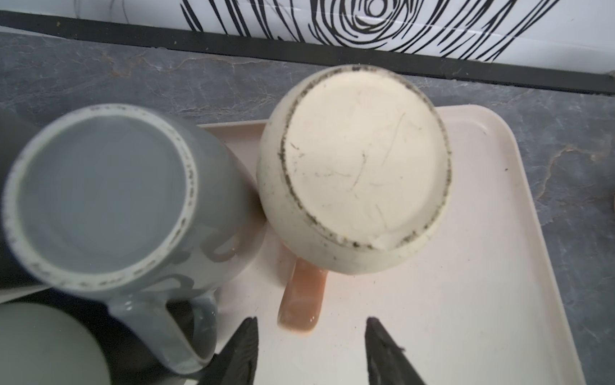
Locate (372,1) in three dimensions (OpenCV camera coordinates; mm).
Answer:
(55, -151, 202)

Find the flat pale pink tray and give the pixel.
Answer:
(455,307)

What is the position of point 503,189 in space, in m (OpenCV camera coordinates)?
(0.163, -0.002, 0.197)

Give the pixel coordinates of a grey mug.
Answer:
(99, 195)

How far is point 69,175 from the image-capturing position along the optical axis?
0.238ft

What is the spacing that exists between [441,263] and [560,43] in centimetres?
24.3

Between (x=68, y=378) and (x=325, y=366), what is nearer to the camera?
(x=68, y=378)

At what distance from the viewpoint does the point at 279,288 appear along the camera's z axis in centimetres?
16.8

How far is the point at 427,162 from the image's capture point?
9.3 centimetres

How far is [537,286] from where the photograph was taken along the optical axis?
0.183 meters

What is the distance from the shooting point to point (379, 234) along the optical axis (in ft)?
0.283

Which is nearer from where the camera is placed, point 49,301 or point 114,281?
point 114,281

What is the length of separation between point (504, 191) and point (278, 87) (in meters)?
0.204

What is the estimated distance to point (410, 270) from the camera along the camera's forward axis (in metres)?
0.179

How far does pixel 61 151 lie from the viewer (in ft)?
0.240

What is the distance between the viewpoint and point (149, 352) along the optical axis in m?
0.107

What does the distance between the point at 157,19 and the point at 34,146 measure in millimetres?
200

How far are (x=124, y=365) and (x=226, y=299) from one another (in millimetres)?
69

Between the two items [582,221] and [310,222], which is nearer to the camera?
[310,222]
